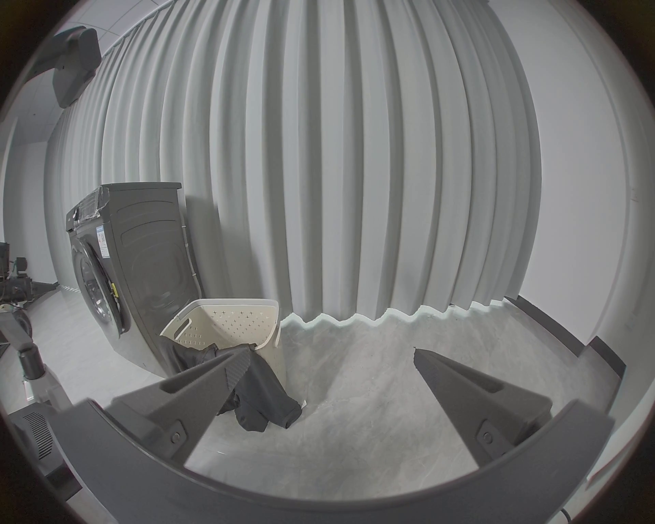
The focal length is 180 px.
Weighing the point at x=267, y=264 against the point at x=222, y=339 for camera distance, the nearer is the point at x=222, y=339.
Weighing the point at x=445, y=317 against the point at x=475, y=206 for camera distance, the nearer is the point at x=475, y=206.
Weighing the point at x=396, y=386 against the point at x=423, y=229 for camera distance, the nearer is the point at x=396, y=386.
